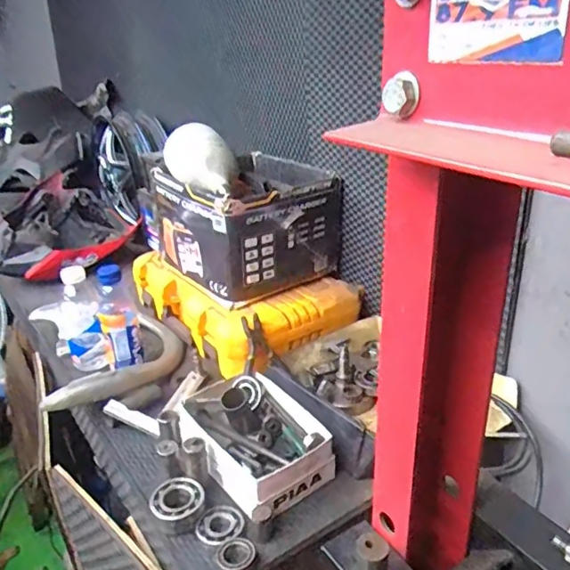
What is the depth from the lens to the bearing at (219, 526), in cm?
69.9
